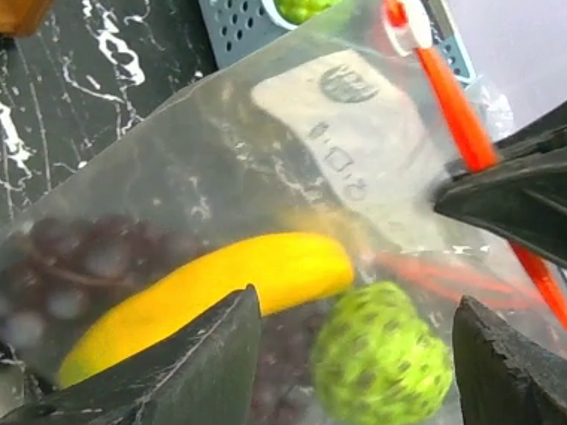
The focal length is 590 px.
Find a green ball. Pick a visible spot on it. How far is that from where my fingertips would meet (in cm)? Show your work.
Where the fingertips would meet: pixel (352, 308), depth ≈ 14.9 cm
Green ball: pixel (378, 355), depth ≈ 28.3 cm
Ahead = object depth − fingertip depth = 28.3 − 14.9 = 13.4 cm
Right of the fingertips ≈ 1.1 cm
Down from the fingertips ≈ 4.0 cm
Distance = √(ahead² + right² + down²) = √(13.4² + 1.1² + 4.0²) = 14.0 cm
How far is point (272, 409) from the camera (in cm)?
29.9
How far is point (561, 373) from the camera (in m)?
0.093
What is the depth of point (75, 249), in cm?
26.0
